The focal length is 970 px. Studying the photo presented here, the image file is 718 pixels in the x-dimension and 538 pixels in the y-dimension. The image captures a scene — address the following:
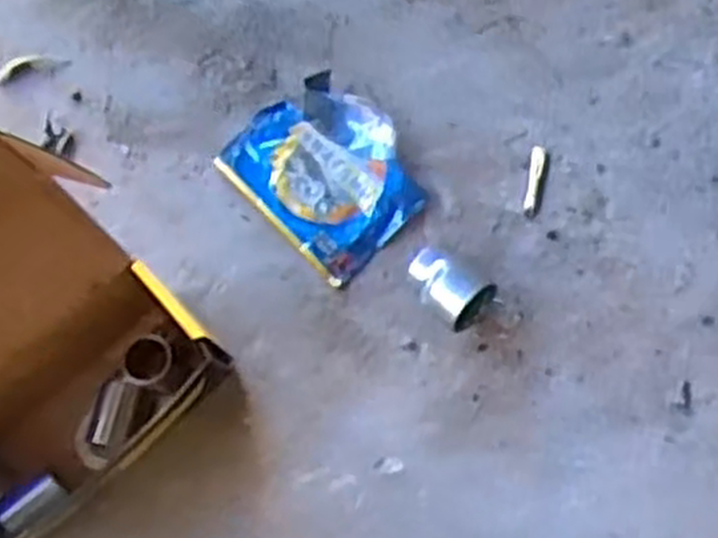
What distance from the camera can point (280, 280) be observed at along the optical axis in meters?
0.615

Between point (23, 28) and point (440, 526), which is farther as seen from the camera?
point (23, 28)

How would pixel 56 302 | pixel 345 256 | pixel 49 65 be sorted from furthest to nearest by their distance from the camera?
pixel 49 65 > pixel 345 256 > pixel 56 302

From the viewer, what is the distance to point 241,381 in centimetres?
59.6

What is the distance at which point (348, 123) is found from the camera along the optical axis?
2.083ft

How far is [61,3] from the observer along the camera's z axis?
0.696 meters

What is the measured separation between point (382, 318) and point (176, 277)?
0.135m

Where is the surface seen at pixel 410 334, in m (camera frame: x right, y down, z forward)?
(0.032, 0.041, 0.597)

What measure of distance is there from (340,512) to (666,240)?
0.261 m

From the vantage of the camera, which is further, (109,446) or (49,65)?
(49,65)

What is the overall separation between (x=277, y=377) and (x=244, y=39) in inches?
9.42

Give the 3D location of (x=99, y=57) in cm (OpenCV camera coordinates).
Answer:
(-18.0, -14.6, 67.9)

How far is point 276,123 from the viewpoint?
0.640m

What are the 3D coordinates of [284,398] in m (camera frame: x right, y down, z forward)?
(-0.045, 0.079, 0.594)

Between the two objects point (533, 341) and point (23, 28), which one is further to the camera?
point (23, 28)

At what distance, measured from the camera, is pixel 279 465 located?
582mm

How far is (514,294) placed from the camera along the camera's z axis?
59.8 cm

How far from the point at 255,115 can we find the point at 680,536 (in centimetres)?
37.3

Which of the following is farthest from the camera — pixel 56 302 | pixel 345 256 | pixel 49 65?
pixel 49 65

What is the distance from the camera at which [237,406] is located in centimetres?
59.0

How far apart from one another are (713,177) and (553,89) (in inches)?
4.62

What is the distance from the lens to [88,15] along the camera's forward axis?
2.267 ft

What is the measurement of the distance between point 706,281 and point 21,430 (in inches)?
16.58
